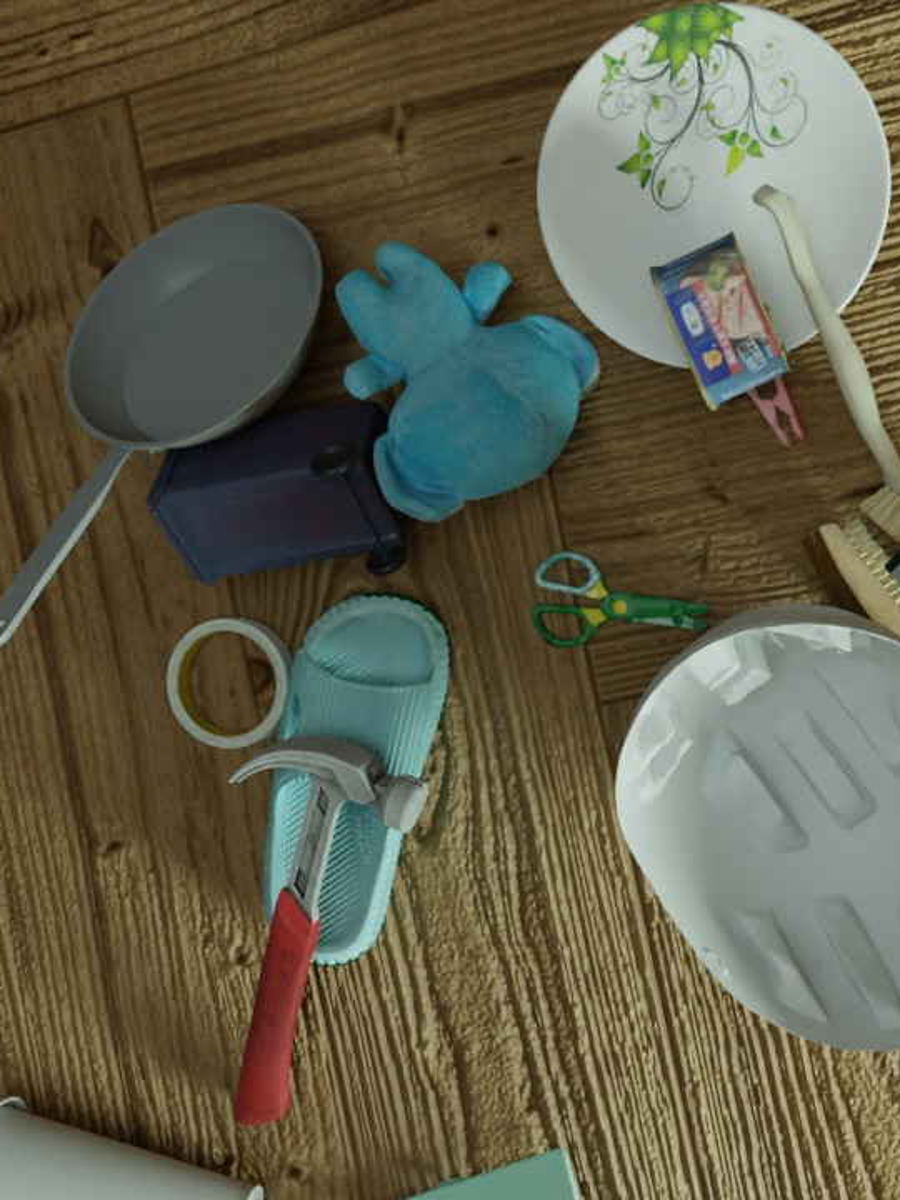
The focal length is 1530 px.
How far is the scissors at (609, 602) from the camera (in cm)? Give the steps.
Opposite edges: (530, 611), (710, 611)
Actual span across the line of sight: about 12.3 cm
Apparent span = 710 - 530 = 180 px
Distance from the camera = focal length * actual span / apparent span = 1530 * 12.3 / 180 = 104.5 cm
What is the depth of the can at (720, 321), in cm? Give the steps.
Opposite edges: (691, 252), (752, 390)
Actual span across the line of sight: about 9.7 cm
Apparent span = sqrt((752 - 691)^2 + (390 - 252)^2) = 151 px
Distance from the camera = focal length * actual span / apparent span = 1530 * 9.7 / 151 = 98.3 cm
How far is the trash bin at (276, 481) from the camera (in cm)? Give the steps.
Opposite edges: (151, 514), (401, 516)
Actual span across the line of sight: about 16.9 cm
Apparent span = sqrt((401 - 151)^2 + (516 - 514)^2) = 250 px
Distance from the camera = focal length * actual span / apparent span = 1530 * 16.9 / 250 = 103.4 cm
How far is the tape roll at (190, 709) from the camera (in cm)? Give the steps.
Opposite edges: (227, 617), (227, 749)
Actual span across the line of sight: about 9.6 cm
Apparent span = 749 - 617 = 132 px
Distance from the camera = focal length * actual span / apparent span = 1530 * 9.6 / 132 = 111.3 cm
